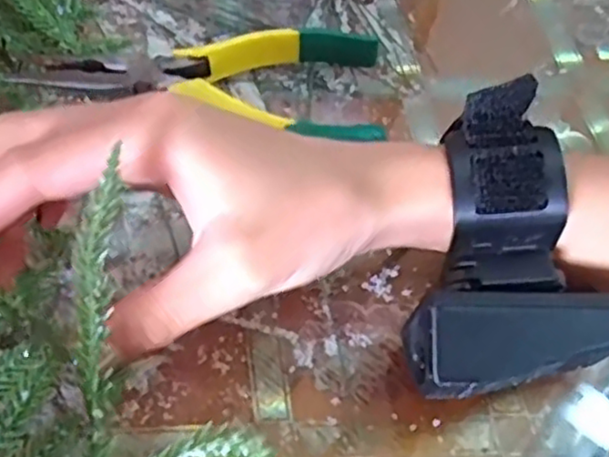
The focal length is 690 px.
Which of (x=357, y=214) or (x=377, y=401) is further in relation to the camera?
(x=377, y=401)

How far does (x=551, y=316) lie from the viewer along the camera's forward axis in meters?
0.224

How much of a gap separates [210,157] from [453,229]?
0.272 feet

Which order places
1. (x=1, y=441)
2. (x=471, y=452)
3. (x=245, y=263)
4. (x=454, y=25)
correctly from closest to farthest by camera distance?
(x=245, y=263), (x=1, y=441), (x=471, y=452), (x=454, y=25)

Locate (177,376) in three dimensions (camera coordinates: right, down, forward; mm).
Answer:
(-44, 52, 239)

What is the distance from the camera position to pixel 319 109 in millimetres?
313

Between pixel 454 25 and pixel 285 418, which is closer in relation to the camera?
pixel 285 418

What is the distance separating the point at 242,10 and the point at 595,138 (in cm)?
17.8

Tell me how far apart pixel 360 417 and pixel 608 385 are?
9.6cm

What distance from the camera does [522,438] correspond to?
24.3 centimetres

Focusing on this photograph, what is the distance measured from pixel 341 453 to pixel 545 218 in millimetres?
102

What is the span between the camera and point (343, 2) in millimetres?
350

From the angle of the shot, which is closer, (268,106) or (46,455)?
(46,455)

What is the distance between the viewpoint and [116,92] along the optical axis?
292 millimetres

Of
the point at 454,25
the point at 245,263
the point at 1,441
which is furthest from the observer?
the point at 454,25

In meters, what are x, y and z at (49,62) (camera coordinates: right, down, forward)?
(-0.111, -0.072, 0.297)

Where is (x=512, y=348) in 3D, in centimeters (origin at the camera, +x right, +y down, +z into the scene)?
(6.6, 3.8, 22.1)

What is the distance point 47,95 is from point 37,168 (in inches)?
5.54

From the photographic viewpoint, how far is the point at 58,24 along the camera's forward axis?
12.07 inches

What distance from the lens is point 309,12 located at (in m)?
0.346

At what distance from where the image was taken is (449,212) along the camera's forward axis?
0.718 ft

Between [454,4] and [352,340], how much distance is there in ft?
0.651

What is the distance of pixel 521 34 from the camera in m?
0.352
